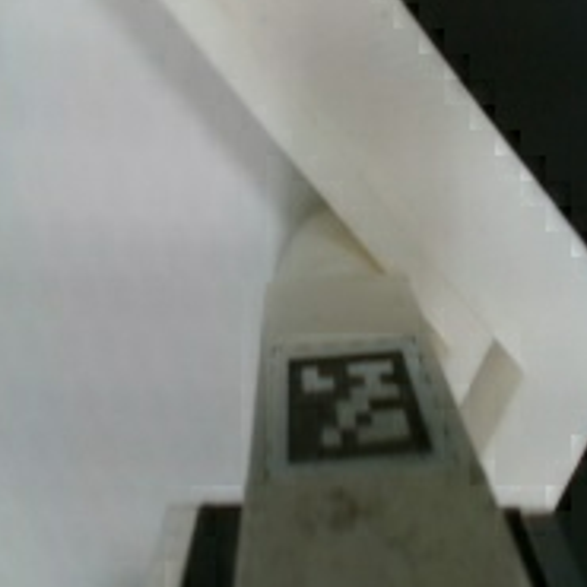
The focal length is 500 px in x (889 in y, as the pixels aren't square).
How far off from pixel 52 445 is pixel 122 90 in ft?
0.217

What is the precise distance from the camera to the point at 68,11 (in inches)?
5.08

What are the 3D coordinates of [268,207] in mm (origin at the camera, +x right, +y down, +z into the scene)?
(-7, -13, 137)

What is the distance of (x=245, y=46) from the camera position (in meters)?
0.103

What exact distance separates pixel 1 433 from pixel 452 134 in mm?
138

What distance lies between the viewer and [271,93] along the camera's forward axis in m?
0.105

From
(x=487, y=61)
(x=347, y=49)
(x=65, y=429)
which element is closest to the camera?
(x=347, y=49)

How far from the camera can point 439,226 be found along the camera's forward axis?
0.359 feet

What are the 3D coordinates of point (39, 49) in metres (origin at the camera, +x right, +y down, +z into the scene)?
(-0.065, -0.035, 0.132)

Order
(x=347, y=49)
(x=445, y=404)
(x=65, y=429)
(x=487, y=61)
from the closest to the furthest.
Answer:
1. (x=445, y=404)
2. (x=347, y=49)
3. (x=487, y=61)
4. (x=65, y=429)

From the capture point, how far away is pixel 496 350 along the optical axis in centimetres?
11.7

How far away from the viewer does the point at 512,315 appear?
0.113 m

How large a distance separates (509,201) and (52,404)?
0.130 metres

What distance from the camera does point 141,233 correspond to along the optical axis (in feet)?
0.461

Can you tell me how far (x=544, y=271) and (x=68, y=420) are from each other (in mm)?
133

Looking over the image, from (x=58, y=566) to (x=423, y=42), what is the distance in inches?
5.59

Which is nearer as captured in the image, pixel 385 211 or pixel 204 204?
pixel 385 211

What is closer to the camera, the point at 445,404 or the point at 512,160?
the point at 445,404

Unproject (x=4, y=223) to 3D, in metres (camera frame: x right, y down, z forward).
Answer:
(-0.079, -0.011, 0.142)

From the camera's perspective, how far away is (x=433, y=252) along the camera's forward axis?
0.364ft

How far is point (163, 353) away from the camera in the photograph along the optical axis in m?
0.148

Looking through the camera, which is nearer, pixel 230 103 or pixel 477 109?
pixel 477 109

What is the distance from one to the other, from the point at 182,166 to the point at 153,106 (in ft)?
0.036
